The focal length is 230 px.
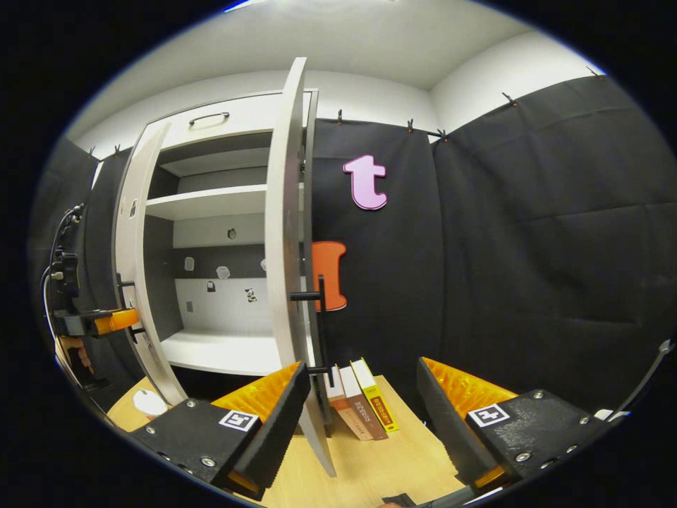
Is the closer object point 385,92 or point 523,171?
point 523,171

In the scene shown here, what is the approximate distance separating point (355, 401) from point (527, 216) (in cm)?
94.1

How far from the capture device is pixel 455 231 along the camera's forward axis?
108.3 cm

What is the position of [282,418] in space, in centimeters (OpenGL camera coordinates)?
(-3.0, -9.1, -8.0)

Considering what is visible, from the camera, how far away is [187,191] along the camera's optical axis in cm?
72.5

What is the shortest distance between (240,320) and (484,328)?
3.570 feet

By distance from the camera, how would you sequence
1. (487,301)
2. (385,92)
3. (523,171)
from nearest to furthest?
(523,171)
(487,301)
(385,92)

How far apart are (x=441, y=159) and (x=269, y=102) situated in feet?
3.392

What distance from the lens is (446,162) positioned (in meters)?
1.088

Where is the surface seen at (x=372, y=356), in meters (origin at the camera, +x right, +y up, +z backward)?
(0.160, -0.576, -1.000)

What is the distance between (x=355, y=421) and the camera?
46.5cm

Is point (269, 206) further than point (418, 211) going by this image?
No

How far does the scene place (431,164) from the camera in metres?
1.087

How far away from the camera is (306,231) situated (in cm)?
44.0

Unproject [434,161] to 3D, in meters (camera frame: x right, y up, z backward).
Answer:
(0.546, 0.624, -1.133)

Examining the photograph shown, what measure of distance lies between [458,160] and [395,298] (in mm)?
908

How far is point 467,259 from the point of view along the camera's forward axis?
100.7cm

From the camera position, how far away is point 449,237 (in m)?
1.100

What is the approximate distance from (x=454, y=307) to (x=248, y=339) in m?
1.000

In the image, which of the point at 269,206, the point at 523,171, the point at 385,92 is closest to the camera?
the point at 269,206

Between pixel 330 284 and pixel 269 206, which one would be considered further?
pixel 330 284

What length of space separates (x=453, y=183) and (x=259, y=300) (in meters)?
1.165

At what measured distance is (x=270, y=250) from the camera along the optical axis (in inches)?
7.80
